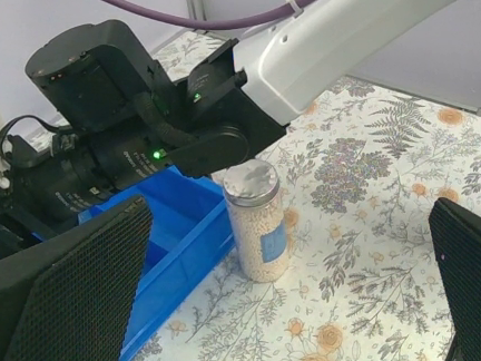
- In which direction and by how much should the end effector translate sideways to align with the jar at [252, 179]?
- 4.5 centimetres to the left.
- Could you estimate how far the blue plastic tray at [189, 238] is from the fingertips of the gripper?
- 39.9 centimetres.
